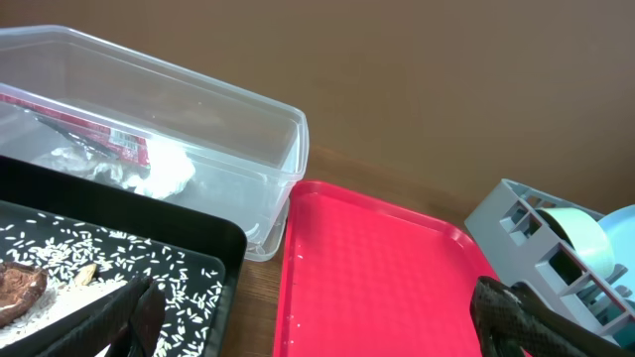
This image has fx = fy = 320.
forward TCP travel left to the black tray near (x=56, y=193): 16.9 cm
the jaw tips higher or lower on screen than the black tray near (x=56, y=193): Lower
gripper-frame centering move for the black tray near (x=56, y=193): Left: 22.5 cm / down: 5.9 cm
